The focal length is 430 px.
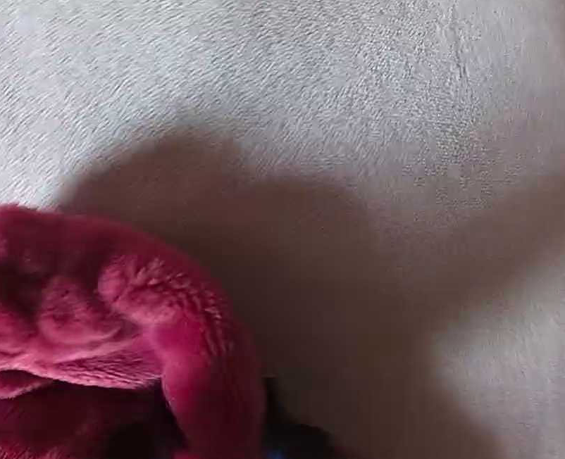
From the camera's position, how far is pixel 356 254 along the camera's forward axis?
12.4 centimetres

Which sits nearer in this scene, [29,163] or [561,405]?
[29,163]

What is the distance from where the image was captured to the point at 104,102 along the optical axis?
0.11 m

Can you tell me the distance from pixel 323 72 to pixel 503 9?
0.09m

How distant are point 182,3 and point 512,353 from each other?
0.16m

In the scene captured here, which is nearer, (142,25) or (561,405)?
(142,25)

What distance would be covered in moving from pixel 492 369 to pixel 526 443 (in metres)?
0.05

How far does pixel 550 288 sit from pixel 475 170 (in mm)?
59

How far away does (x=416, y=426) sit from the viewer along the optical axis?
0.430ft

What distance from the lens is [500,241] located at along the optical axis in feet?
0.46

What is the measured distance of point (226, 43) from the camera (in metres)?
0.11

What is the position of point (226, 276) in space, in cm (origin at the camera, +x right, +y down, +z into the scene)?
(-1.5, 1.3, 11.6)

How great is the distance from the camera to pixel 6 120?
99mm

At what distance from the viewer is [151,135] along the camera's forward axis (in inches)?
4.32

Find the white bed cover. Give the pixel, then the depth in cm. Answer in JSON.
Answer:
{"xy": [222, 26], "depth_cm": 11.3}

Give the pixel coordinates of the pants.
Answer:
(53, 336)

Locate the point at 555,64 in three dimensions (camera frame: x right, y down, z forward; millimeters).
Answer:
(118, -72, 149)

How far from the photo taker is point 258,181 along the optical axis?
117 mm
